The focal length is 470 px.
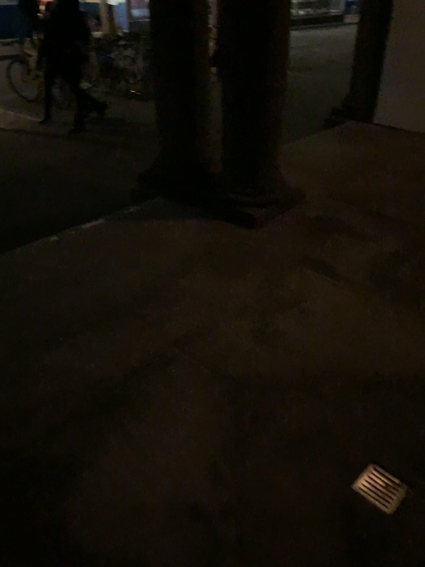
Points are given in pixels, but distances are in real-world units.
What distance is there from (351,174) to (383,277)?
1646mm

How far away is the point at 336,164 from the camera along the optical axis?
13.9 ft

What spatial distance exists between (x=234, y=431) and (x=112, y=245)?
1632 millimetres

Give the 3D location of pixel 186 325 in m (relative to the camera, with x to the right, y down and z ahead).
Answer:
(-0.12, 0.23, 2.27)

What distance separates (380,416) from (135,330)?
1144 mm

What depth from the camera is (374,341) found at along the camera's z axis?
2.16 meters

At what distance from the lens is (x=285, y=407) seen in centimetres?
183

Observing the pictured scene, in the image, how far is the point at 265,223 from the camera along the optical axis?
3205 mm

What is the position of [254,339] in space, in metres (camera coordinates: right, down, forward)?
(0.20, 0.29, 2.18)

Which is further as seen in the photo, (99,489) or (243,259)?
(243,259)

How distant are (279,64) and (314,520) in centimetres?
246

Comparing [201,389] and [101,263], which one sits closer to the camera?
[201,389]

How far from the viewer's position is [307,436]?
5.61 ft

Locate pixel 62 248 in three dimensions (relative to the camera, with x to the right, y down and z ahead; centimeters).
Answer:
(-95, -19, 297)

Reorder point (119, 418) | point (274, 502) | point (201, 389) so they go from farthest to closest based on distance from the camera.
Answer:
point (201, 389) > point (119, 418) > point (274, 502)

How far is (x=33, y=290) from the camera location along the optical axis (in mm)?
2559

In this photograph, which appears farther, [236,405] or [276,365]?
[276,365]

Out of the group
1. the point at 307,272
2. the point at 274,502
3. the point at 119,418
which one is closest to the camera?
the point at 274,502

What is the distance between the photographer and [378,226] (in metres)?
3.19

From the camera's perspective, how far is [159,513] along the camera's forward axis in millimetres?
1461

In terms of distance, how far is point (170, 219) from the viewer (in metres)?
3.34

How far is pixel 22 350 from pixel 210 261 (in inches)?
45.7

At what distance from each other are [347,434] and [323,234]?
5.31 ft
